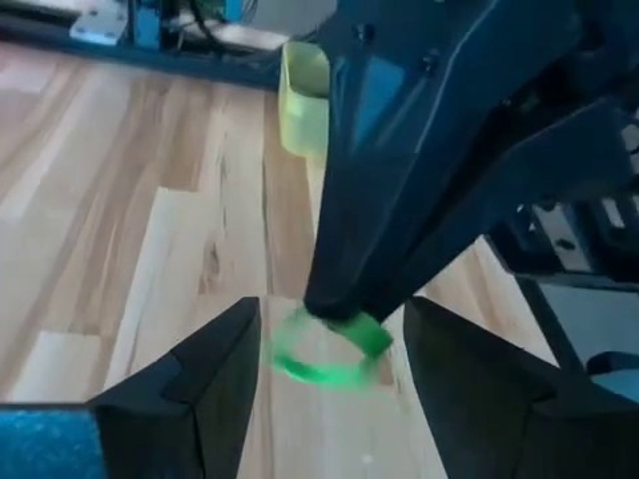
<question>What is the depth gap between the gripper fingertips and the yellow basket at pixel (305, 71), along the approach direction only?</question>
<answer>41.6 cm</answer>
<question>Which side of the fingers is the yellow basket on, and how far over?</question>
<answer>0.4 cm left</answer>
